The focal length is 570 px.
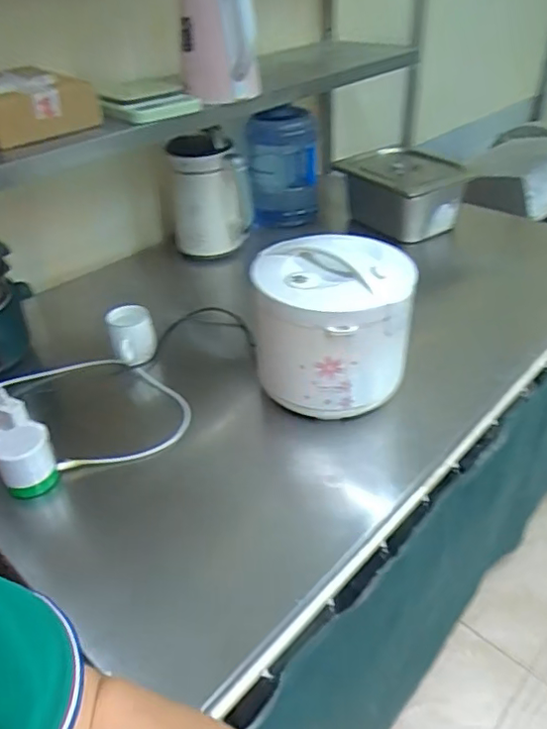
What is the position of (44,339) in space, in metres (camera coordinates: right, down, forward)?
(-0.543, -0.060, 1.358)

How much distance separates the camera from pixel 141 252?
1586 millimetres

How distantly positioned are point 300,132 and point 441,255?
51.7 cm

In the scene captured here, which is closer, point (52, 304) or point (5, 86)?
point (5, 86)

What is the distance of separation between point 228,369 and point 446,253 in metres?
0.709

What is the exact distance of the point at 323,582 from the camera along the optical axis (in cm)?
74.5

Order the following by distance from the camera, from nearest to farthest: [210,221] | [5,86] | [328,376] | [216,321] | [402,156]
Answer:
[328,376] → [5,86] → [216,321] → [210,221] → [402,156]

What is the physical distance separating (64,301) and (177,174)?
1.373ft

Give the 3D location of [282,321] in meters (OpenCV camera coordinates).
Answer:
(0.015, -0.068, 0.902)

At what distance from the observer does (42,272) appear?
1629 mm

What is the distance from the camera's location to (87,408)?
109.6cm

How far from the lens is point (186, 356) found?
4.333 feet

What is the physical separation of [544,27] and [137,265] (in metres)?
2.001

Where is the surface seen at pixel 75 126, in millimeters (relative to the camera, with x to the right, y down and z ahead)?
(-353, -426, 1026)

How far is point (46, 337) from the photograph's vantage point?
1360mm

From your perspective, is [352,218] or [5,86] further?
[352,218]

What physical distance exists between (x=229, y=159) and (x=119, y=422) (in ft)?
2.298

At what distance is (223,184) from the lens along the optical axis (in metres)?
1.417

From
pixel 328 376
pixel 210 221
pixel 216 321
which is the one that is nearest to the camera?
pixel 328 376

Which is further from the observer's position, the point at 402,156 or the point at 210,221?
the point at 402,156

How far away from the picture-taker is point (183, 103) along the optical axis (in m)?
1.105

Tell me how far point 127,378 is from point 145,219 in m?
0.623

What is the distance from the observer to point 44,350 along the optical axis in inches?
53.67
